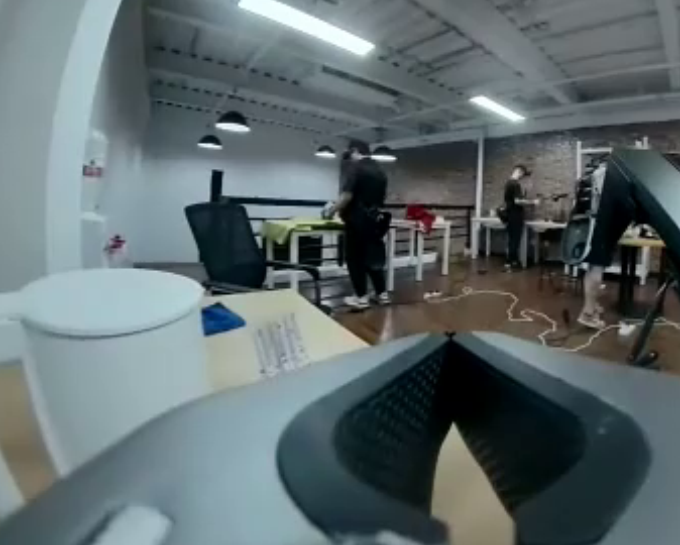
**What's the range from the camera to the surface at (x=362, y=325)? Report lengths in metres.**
2.568

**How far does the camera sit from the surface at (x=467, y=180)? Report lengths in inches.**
194.1

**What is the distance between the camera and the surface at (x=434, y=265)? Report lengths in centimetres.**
455.2

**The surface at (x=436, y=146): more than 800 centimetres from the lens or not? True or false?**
false

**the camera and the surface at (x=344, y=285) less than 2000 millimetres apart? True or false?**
false

